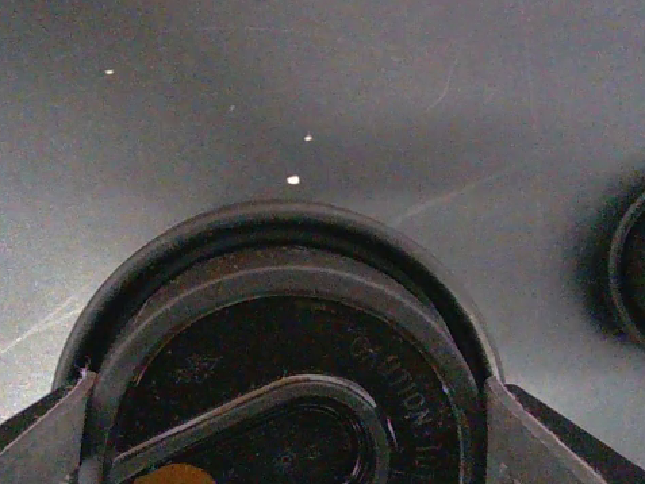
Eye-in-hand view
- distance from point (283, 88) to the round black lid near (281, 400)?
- Around 142 mm.
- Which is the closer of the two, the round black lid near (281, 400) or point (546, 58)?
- The round black lid near (281, 400).
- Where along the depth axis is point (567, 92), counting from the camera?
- Around 231 mm.
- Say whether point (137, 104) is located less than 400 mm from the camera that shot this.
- Yes.
